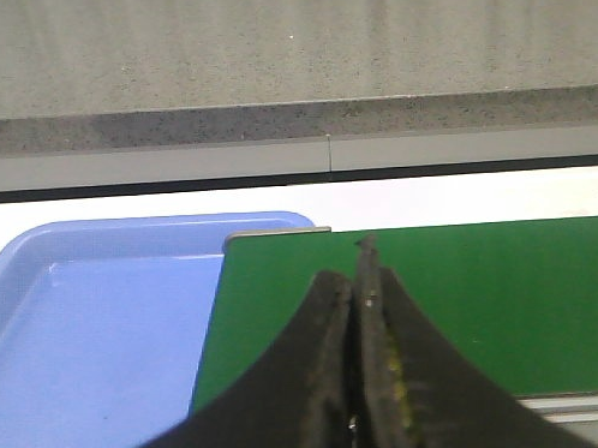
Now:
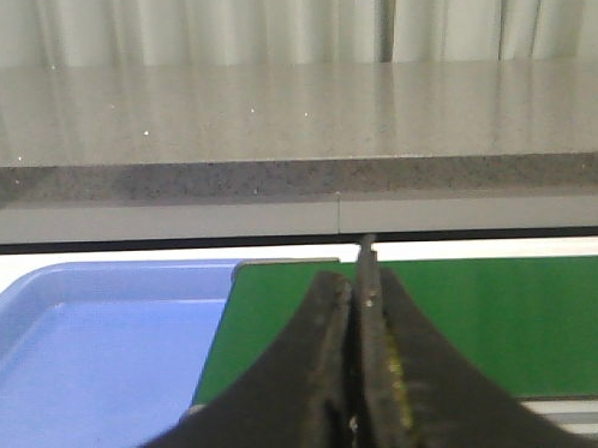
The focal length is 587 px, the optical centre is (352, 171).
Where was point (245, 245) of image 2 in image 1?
[236, 186]
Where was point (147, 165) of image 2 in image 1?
[126, 112]
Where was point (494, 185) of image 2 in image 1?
[489, 121]
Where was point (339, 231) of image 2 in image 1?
[330, 169]
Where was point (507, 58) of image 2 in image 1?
out of view
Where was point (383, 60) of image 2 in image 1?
out of view
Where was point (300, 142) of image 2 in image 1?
[286, 77]
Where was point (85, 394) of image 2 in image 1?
[89, 368]
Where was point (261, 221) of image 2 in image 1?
[250, 163]
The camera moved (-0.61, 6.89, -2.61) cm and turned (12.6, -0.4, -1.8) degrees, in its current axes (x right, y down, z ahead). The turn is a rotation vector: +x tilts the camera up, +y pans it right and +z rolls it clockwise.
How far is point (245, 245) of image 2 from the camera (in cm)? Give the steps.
Same point in image 1: (236, 186)
Lens distortion: small
With the camera's turn undone = (236, 186) rotated by (-12.6, 0.4, 1.8) degrees = (234, 314)
Disparity in y = 314 - 245 = 69 px
Pixels from centre = 314 - 171 = 143 px
Depth = (focal length * move down - pixels from centre * move ahead) / disparity = (587 * 6.89 - 143 * (-2.61)) / 69 = (4044.43 - (-373.23)) / 69 = 4417.66 / 69 = 64.0 cm
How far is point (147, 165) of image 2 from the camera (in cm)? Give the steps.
Same point in image 1: (126, 112)
Lens distortion: small
With the camera's turn undone = (126, 112) rotated by (-12.6, 0.4, 1.8) degrees = (130, 235)
Disparity in y = 235 - 165 = 70 px
Pixels from centre = 235 - 171 = 64 px
Depth = (focal length * move down - pixels from centre * move ahead) / disparity = (587 * 6.89 - 64 * (-2.61)) / 70 = (4044.43 - (-167.04)) / 70 = 4211.47 / 70 = 60.2 cm
